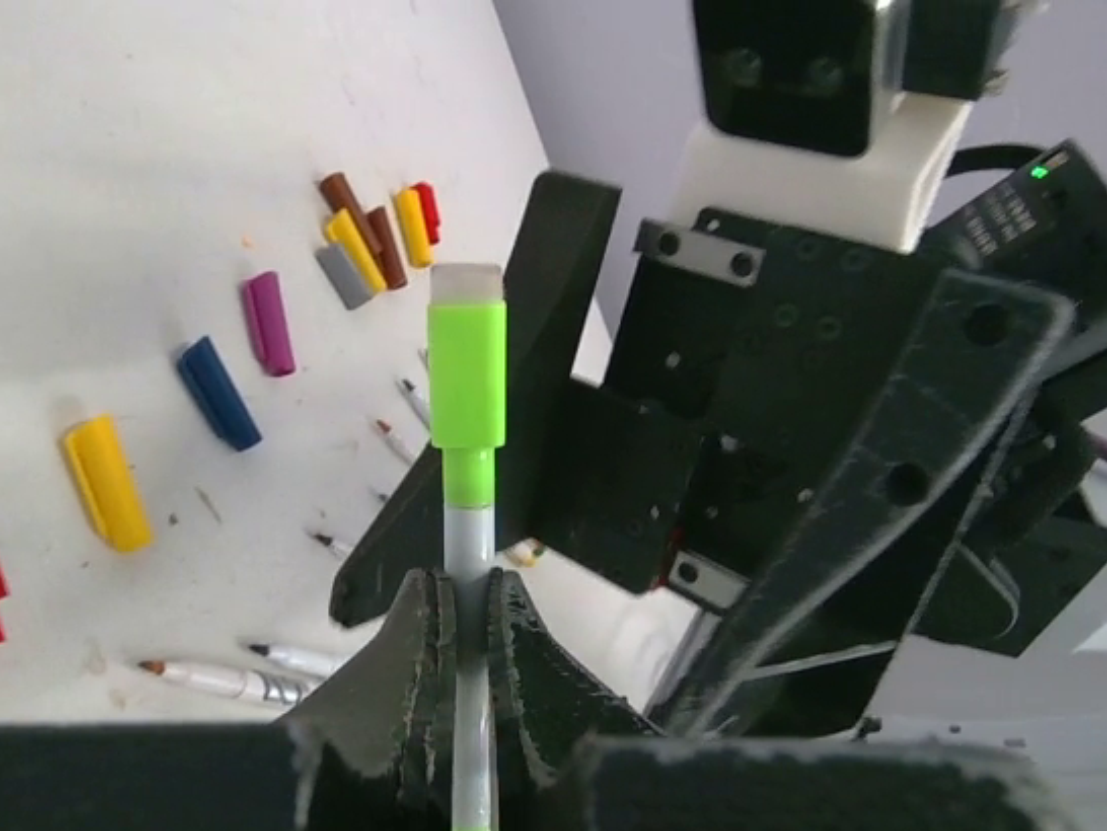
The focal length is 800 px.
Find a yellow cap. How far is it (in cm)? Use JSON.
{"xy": [102, 475], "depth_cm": 23.3}
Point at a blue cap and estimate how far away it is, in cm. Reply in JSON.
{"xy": [201, 369], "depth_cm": 27.7}
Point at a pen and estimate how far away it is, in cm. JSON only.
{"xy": [219, 680], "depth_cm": 25.4}
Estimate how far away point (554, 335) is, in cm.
19.3
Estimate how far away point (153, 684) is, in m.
0.24
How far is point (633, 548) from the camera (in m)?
0.21
